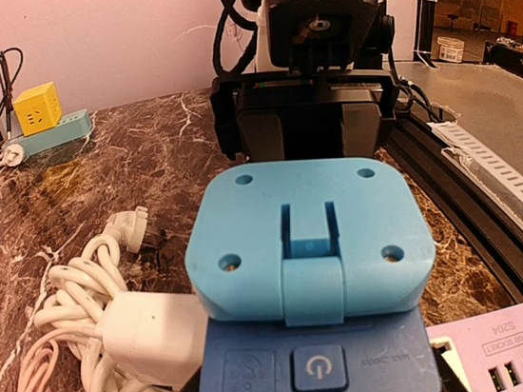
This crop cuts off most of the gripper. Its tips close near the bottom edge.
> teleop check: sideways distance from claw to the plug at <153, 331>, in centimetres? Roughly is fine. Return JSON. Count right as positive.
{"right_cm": -5}
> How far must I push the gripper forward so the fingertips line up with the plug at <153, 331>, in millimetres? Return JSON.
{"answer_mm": 7}
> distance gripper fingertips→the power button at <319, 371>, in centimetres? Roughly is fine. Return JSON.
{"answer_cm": 3}
